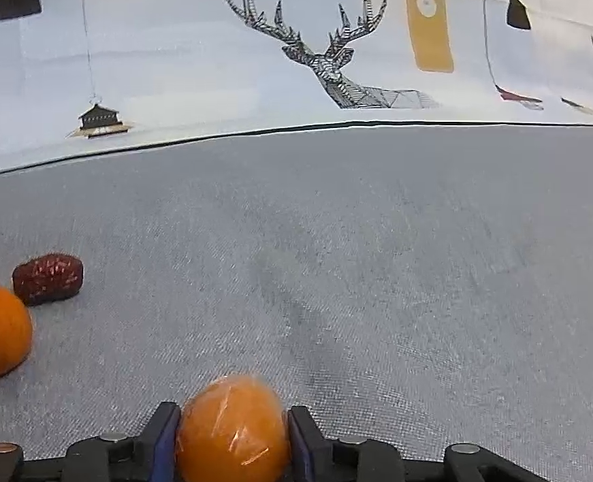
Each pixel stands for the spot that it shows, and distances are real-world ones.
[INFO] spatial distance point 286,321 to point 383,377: 2 inches
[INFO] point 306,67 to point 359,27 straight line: 4 inches
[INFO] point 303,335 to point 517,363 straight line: 4 inches
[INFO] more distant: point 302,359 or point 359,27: Point 359,27
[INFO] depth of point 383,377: 7 inches
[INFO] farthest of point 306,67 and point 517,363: Point 306,67
